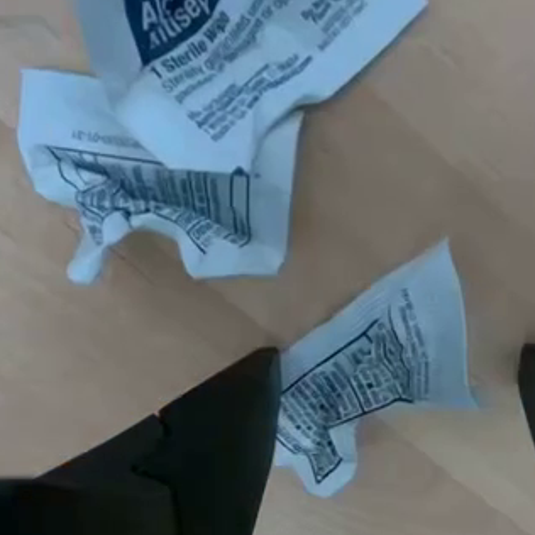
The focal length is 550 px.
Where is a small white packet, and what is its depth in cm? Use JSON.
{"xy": [220, 212], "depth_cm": 9.6}
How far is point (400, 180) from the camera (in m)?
0.098
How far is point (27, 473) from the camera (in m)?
0.125
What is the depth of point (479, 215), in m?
0.100
